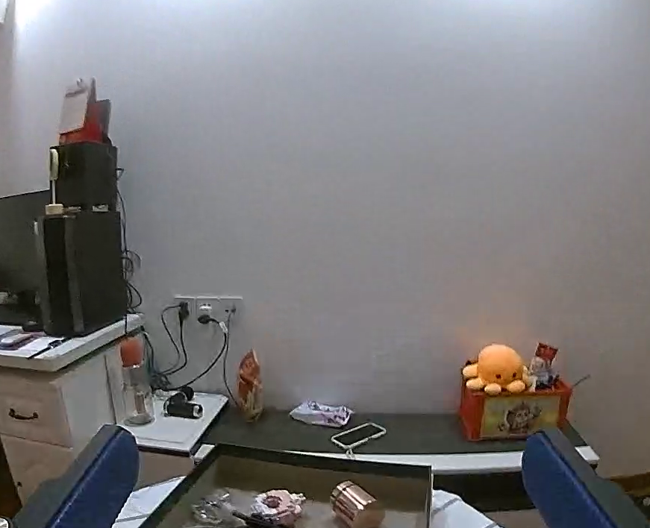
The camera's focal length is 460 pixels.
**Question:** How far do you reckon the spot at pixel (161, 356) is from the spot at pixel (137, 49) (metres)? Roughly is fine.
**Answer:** ~1.1 m.

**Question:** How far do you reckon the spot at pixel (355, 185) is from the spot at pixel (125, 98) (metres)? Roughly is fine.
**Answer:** ~0.9 m.

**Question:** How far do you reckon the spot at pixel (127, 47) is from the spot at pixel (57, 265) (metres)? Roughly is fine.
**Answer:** ~0.8 m.

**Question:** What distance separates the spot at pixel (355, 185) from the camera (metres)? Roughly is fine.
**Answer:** ~1.4 m.

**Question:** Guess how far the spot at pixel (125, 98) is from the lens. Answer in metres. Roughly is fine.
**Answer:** ~1.4 m.

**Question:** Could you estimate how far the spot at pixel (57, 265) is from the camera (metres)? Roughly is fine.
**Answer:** ~1.2 m.

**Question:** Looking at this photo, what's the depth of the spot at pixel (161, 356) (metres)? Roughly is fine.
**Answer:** ~1.5 m.

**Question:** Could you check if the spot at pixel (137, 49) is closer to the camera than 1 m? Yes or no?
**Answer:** No.

